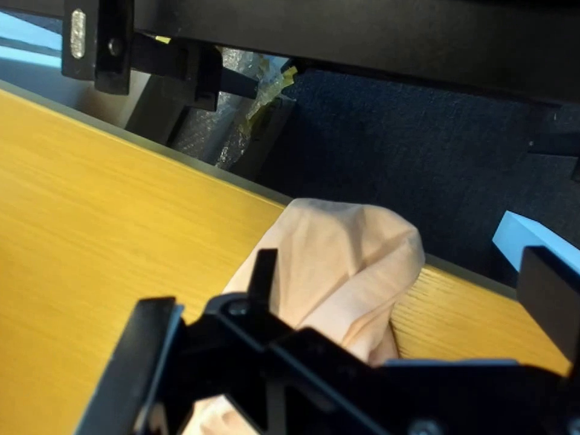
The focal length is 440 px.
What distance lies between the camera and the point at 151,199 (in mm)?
306

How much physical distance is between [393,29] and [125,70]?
5.03 inches

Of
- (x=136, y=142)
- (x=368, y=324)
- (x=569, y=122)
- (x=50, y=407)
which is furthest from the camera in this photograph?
(x=569, y=122)

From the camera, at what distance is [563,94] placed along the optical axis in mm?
189

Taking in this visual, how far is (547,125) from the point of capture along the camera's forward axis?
897 millimetres

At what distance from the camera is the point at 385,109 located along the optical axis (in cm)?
97.3

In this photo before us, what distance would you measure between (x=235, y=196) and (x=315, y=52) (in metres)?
0.112

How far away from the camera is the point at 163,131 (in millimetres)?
730

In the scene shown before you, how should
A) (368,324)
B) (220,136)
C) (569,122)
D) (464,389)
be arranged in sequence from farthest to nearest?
(569,122)
(220,136)
(368,324)
(464,389)

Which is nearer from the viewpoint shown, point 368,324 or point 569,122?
point 368,324

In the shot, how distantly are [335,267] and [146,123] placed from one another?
0.539 m

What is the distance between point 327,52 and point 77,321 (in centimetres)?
26.8

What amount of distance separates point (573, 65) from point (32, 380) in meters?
0.419

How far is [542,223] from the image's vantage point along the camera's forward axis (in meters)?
0.933

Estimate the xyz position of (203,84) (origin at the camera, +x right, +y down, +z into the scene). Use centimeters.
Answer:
(-5.5, -8.6, 29.3)

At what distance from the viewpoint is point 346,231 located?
25.2 centimetres

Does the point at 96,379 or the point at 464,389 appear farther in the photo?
the point at 96,379

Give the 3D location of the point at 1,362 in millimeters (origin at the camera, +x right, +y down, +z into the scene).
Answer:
(-227, 115, 369)

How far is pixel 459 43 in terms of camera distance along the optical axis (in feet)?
0.644

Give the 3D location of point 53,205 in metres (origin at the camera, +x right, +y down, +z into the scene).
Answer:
(-0.167, -0.008, 0.328)

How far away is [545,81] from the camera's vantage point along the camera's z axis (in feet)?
0.624

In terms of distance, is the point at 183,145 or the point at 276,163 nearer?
the point at 183,145
